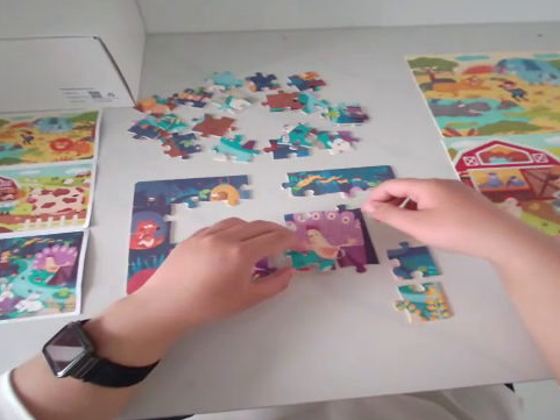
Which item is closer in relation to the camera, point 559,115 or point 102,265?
point 102,265

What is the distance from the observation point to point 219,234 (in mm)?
315

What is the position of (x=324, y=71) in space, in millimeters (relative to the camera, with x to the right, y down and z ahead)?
(68, -281, 576)

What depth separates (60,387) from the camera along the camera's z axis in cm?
24.7

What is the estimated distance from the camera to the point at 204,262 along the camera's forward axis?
0.949 ft

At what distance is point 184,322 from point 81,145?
35.5 cm

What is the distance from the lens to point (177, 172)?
0.458m

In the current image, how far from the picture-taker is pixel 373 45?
2.041 feet

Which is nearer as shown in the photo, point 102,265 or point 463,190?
point 463,190

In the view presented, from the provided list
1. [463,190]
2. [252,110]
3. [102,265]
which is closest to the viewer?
[463,190]

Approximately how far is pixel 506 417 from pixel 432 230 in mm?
394

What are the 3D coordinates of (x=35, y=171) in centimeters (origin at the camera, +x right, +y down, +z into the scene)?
(-30.1, -6.2, 45.9)

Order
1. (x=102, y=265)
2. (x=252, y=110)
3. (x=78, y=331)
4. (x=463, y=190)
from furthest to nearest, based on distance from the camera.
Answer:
(x=252, y=110), (x=102, y=265), (x=463, y=190), (x=78, y=331)

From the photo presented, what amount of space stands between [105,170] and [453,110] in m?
0.486

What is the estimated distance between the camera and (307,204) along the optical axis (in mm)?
430

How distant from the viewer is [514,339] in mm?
325

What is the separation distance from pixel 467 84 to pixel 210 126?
39.6 centimetres

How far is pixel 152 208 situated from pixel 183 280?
0.178 metres

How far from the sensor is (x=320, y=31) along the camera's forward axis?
2.099 ft

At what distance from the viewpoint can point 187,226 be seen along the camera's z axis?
1.356 ft

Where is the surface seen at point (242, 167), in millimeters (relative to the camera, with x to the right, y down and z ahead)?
(-46, -69, 463)

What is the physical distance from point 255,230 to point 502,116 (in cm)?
44.1
